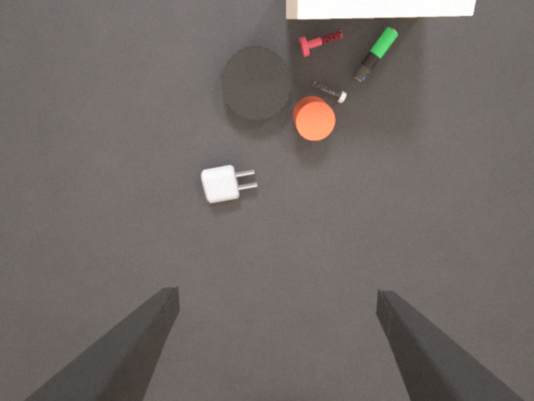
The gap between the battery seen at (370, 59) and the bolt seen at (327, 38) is 0.026 m.
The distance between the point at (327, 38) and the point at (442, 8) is 0.090 m.
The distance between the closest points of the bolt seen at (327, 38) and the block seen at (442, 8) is 0.009 m.
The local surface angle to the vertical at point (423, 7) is 90 degrees.
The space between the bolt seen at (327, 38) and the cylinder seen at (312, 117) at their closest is 0.033 m.
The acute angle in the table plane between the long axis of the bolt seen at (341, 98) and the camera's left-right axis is 25 degrees.
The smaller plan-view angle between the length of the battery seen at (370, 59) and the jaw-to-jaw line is 56 degrees.
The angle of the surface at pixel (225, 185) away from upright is 90 degrees.
